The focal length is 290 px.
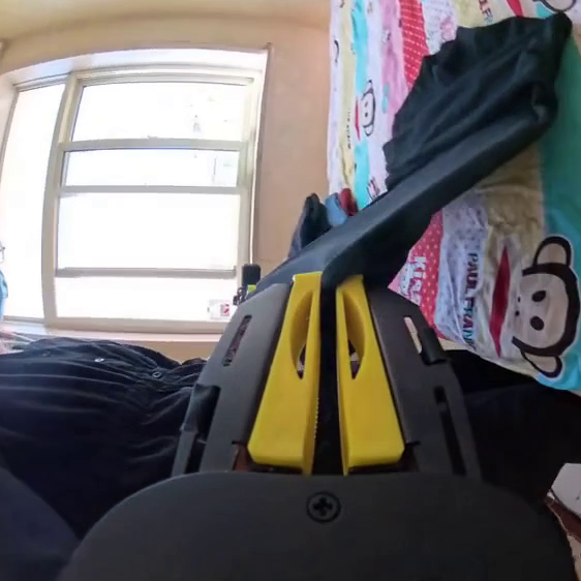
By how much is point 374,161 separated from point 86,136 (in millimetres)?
2113

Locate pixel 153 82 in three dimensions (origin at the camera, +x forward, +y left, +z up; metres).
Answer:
(1.667, 1.041, 1.494)

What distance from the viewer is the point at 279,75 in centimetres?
154.3

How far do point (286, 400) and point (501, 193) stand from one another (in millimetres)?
483

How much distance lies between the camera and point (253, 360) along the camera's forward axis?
0.271 ft

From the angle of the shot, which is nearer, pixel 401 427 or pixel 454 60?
pixel 401 427

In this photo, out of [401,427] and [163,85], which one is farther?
[163,85]

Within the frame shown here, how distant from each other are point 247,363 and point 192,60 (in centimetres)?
227.8

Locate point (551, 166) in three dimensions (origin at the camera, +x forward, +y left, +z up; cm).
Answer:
(27.1, -35.5, 17.1)

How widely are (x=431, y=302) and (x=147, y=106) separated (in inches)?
87.05

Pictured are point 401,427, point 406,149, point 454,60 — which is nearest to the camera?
point 401,427

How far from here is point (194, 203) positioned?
184.6 cm

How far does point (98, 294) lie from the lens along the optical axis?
6.162ft

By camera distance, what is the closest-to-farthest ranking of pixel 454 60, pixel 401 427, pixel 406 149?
pixel 401 427 → pixel 454 60 → pixel 406 149

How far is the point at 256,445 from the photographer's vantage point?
63 millimetres

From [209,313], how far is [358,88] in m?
1.653

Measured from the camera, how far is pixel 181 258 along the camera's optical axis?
189.9 centimetres

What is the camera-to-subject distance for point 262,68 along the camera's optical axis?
1587 mm

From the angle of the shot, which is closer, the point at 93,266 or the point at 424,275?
the point at 424,275

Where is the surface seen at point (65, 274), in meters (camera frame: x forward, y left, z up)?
(1.820, 1.695, 0.109)

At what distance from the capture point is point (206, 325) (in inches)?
76.90

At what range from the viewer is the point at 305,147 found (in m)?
1.636

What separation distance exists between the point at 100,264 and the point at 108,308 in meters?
0.323
